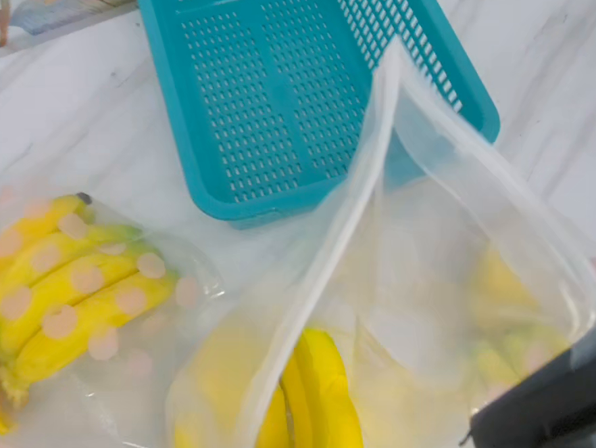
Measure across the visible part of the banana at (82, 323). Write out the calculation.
Actual size ≈ 12.9 cm
Opposite edges: (1, 382), (146, 277)
Size in pixels = √((146 − 1)² + (382 − 277)²) = 179 px
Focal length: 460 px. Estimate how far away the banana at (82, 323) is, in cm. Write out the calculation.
Depth = focal length × actual size / size in pixels = 460 × 12.9 / 179 = 33.2 cm
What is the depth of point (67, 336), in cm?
32.5
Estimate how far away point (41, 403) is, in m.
0.394
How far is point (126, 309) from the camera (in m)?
0.346
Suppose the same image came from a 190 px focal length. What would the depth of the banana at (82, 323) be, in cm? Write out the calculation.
Depth = focal length × actual size / size in pixels = 190 × 12.9 / 179 = 13.7 cm
